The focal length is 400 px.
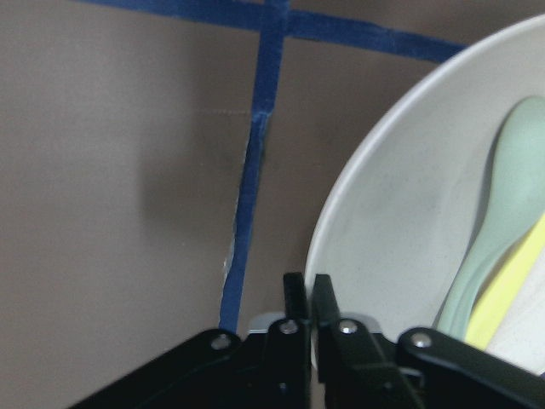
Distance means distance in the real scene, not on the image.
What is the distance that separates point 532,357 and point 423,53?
0.18 m

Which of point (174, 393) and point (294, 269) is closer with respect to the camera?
point (174, 393)

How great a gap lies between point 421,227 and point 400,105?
6.3cm

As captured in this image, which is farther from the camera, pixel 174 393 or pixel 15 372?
pixel 15 372

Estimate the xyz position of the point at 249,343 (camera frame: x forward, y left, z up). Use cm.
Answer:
(11.0, 0.8, -3.9)

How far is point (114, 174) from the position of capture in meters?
0.17

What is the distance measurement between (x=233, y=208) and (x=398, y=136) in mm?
81

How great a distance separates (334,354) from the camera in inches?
4.26

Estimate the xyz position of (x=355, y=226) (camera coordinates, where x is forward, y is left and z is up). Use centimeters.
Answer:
(16.3, -3.1, -1.0)

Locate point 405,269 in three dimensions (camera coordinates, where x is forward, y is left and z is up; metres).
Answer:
(0.186, -0.059, -0.031)

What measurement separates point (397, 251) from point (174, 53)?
12.7 centimetres

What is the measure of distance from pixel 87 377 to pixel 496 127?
22.6cm

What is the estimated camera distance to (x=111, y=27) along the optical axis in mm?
148

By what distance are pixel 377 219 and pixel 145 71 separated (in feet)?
0.36

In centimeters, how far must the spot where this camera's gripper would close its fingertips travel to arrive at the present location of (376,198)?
4.9

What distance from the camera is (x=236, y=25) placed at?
158 millimetres

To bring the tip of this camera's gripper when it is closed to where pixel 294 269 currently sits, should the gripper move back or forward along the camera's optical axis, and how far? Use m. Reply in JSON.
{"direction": "forward", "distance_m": 0.049}

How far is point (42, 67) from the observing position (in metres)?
0.15

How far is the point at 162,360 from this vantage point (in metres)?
0.10

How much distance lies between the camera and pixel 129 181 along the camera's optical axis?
171mm

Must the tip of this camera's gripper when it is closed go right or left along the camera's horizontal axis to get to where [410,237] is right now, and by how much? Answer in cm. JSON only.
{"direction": "right", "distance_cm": 4.7}

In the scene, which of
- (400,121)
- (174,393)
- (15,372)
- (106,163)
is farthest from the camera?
(15,372)

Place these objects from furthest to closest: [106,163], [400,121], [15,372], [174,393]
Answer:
[15,372] > [106,163] > [400,121] > [174,393]

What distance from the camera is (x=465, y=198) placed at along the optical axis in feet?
0.59

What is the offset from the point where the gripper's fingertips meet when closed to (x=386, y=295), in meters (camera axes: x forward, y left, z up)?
(0.028, -0.039, -0.005)

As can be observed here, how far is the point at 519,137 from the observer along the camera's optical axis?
16.6 centimetres

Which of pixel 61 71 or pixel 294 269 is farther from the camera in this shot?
pixel 294 269
